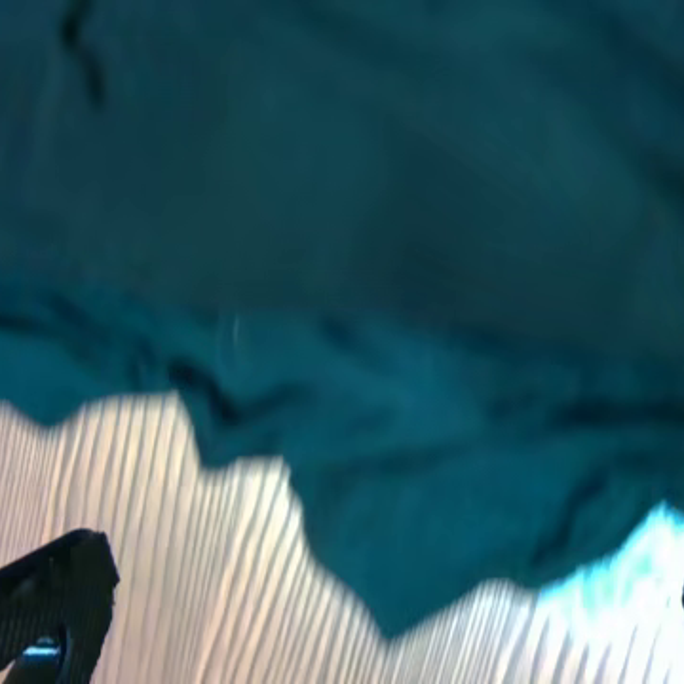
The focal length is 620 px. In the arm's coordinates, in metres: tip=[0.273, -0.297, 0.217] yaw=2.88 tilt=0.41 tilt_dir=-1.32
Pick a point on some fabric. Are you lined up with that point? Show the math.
Fabric: at (512, 247)
Where the gripper would land: (491, 377)
Gap right in the image ≈ 0.009 m
Gap up in the image ≈ 0.064 m
Image right, in the arm's axes = (cos(yaw), sin(yaw)) = (cos(2.88), sin(2.88)) = (-0.966, 0.259)
Image up, in the arm's axes = (-sin(yaw), cos(yaw)) = (-0.259, -0.966)
Move = gap right * image right + gap up * image up = 0.009 * (-0.966, 0.259) + 0.064 * (-0.259, -0.966) = (-0.025, -0.059) m
New position = tip + move = (0.273, -0.297) + (-0.025, -0.059) = (0.248, -0.356) m
Length of the move = sqrt((-0.025)^2 + (-0.059)^2) = 0.064 m
Lined up (within 0.02 m)? 0.064 >= 0.02, so no
